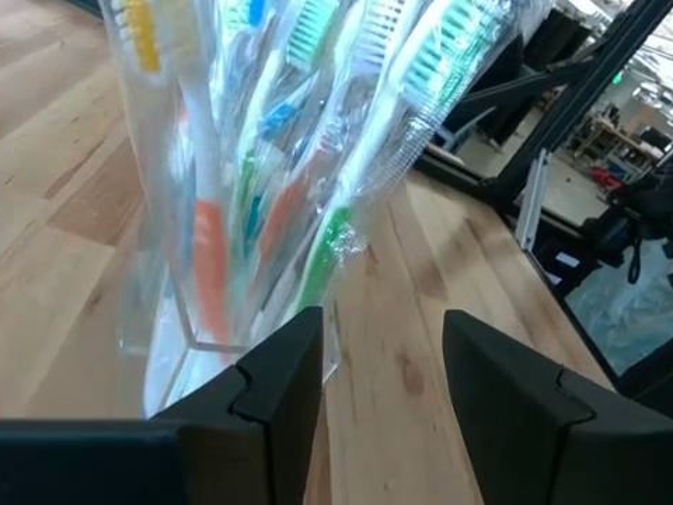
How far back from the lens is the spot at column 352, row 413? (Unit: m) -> 0.25 m
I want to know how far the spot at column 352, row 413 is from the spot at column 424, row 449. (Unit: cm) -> 5 cm
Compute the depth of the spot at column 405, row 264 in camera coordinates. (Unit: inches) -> 16 in
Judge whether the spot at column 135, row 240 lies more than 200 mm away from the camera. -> yes
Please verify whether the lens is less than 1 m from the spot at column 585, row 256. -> yes
